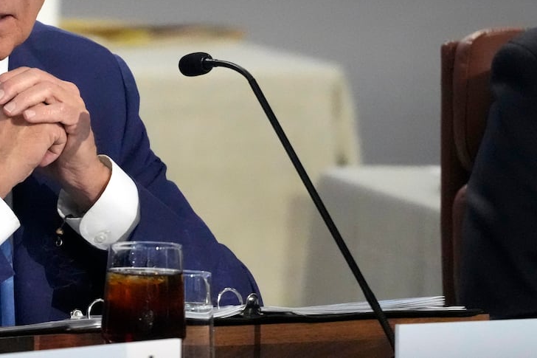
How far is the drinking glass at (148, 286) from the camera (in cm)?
803.3
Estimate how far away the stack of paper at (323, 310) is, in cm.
813.7
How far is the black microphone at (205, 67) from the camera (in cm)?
820.1
